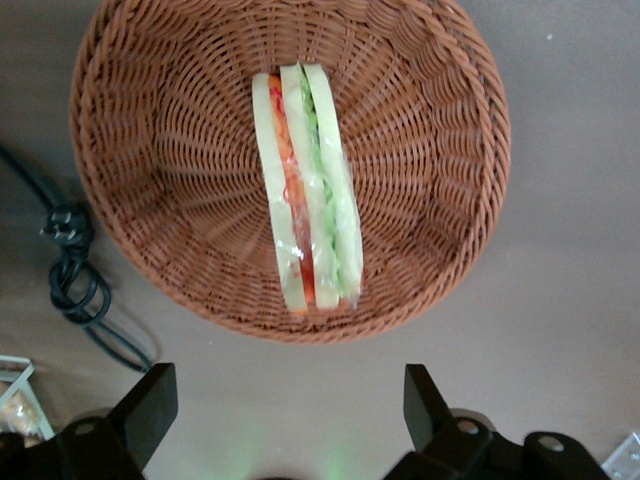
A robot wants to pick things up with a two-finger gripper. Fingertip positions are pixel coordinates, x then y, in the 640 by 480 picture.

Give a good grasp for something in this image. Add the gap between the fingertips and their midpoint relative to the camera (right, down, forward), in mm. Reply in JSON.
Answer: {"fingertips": [[260, 204], [369, 182]], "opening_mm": 70, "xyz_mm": [-6, -32, 240]}

